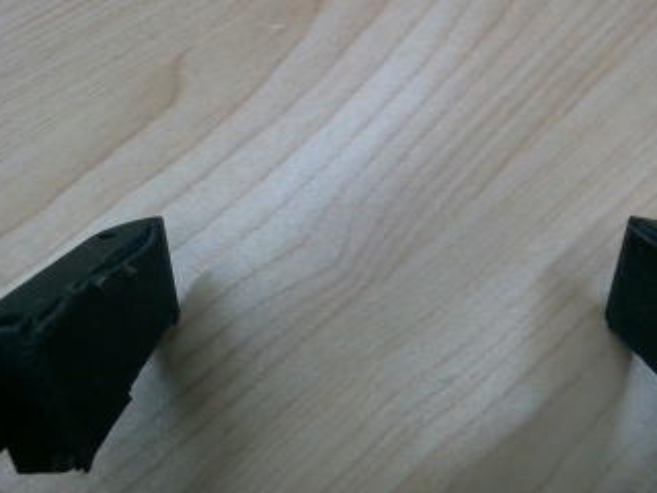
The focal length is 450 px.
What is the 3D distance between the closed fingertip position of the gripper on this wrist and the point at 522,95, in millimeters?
57

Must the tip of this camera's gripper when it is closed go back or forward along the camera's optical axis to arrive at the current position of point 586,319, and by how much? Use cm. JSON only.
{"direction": "back", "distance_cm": 2.0}

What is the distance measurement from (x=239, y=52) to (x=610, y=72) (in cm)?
10.2

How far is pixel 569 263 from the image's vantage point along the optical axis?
96mm

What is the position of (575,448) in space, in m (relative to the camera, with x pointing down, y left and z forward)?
(0.040, -0.048, 0.083)

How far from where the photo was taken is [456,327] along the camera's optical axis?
0.093 meters

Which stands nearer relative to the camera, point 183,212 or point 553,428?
point 553,428

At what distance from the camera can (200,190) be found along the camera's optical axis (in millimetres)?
109

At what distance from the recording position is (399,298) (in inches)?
3.79

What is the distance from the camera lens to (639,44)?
4.65 inches

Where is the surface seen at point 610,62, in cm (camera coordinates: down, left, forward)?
(-5.0, -7.7, 11.6)

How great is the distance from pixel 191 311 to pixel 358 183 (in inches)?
1.88

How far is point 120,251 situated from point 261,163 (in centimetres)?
4.6

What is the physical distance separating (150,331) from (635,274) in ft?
0.281

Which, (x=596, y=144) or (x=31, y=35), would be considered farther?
(x=31, y=35)

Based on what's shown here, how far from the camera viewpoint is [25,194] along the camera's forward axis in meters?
0.112

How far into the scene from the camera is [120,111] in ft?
0.389

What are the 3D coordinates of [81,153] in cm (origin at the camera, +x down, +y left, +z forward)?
(-2.3, 6.2, 11.5)

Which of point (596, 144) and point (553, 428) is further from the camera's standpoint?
point (596, 144)

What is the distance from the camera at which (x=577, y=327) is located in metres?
0.091

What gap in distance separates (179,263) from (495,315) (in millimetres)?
71

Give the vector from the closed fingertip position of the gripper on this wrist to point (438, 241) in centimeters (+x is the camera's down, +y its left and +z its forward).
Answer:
(-0.8, -0.7, -1.1)

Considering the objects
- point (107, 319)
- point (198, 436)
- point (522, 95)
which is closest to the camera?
point (107, 319)

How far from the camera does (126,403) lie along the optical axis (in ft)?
0.238

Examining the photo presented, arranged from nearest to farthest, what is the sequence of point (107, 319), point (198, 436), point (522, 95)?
1. point (107, 319)
2. point (198, 436)
3. point (522, 95)

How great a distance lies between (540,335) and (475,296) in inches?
0.62

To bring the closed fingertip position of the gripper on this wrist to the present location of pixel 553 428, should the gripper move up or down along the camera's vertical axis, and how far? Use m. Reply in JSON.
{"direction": "down", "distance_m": 0.030}
